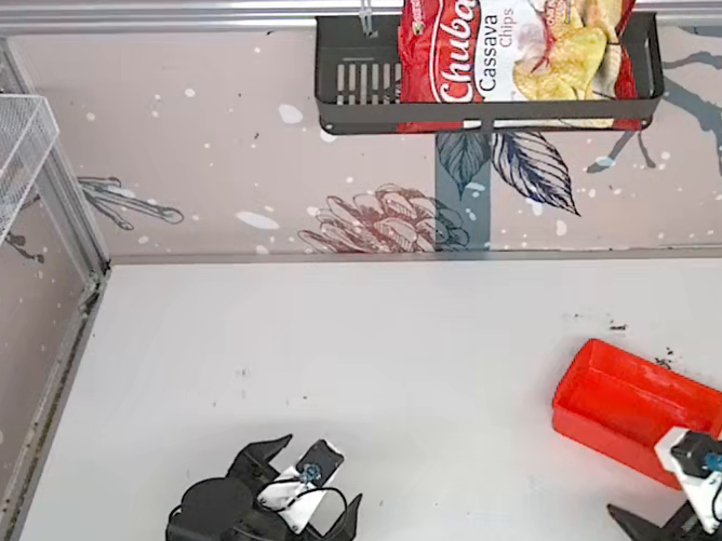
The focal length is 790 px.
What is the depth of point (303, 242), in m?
1.261
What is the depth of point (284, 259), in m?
1.262
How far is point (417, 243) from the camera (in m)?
1.262
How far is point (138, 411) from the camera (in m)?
1.067
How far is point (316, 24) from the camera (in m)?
0.919
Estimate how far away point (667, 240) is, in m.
1.268
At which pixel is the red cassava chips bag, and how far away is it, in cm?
(466, 37), 89.2 cm
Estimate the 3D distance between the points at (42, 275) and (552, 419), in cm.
75.3
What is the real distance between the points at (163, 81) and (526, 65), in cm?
49.1
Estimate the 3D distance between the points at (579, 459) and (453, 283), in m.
0.382
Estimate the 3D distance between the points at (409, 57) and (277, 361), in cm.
44.3
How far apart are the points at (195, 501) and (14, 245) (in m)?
0.615
